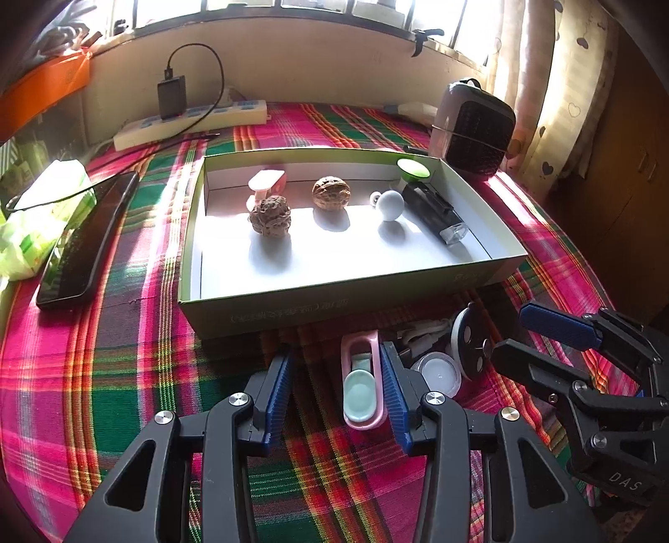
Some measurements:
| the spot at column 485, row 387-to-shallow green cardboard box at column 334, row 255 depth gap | 4.3 cm |
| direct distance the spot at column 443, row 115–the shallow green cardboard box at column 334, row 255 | 24.4 cm |
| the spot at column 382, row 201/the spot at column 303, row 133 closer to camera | The spot at column 382, row 201 |
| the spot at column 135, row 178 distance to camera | 18.8 cm |
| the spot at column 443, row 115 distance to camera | 24.9 cm |
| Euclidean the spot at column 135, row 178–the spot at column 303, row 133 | 22.9 cm |
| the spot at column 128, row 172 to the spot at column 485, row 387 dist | 36.8 cm |
